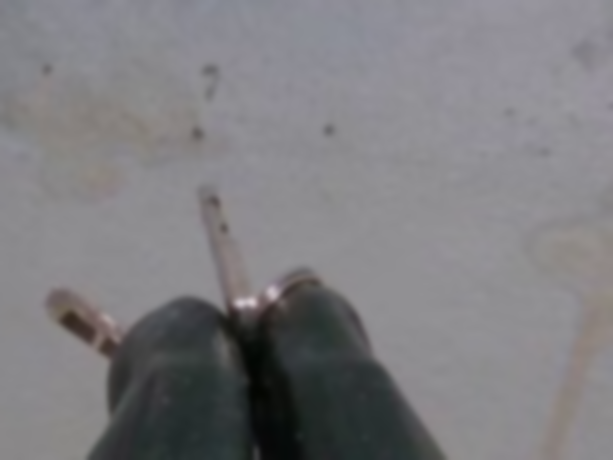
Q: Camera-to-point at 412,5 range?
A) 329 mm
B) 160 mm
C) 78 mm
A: A)
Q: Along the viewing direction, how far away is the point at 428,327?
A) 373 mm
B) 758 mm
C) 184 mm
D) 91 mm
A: A)
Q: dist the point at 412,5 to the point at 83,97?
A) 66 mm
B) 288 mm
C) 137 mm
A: C)
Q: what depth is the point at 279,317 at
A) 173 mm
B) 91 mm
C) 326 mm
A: B)
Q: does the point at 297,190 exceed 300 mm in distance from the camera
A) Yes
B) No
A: A)
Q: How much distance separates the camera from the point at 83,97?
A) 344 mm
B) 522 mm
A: A)
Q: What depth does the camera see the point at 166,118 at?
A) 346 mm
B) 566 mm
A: A)
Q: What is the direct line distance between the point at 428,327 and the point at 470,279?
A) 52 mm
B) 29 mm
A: B)
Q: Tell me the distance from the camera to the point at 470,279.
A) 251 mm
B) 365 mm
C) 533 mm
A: B)
